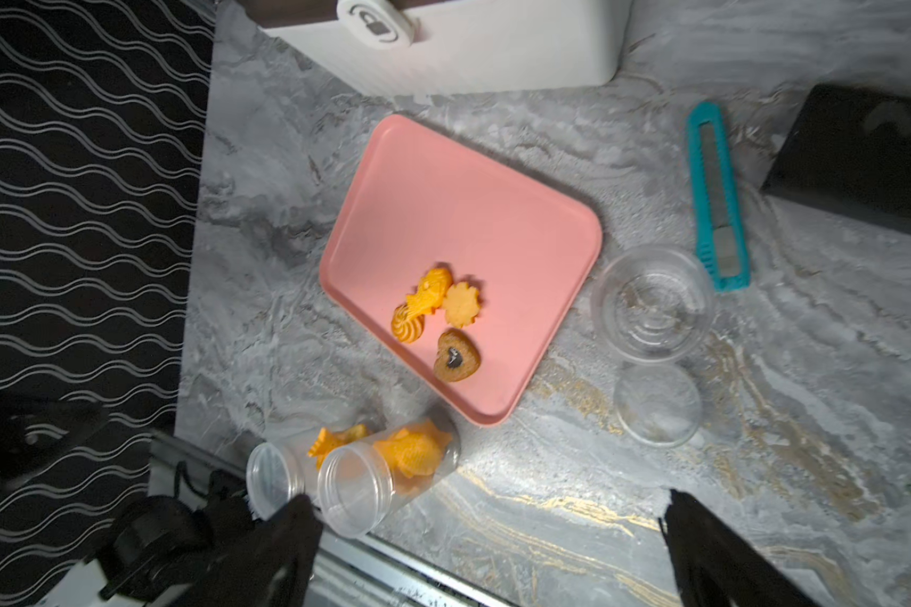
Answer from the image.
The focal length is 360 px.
### which way sideways does the pink tray at column 440, row 194 need to go in the picture to line up with the gripper?
a: left
b: right
b

### Looking across the image horizontally, which side of the teal box cutter at column 718, row 198 are the gripper fingers on?
a: right
b: left
b

### Please say which way the black box at column 895, row 165 must be moved horizontally for it to be centred in this photo.
a: left
b: right
a

### With respect to the camera, is the black box at column 895, row 165 moved farther or closer when it's brought to the pink tray at column 440, row 194?
a: closer
b: farther
b

### Hey, if I want the gripper to keep clear of the pink tray at column 440, row 194, should it head down or up in the picture?
a: up
b: down
b

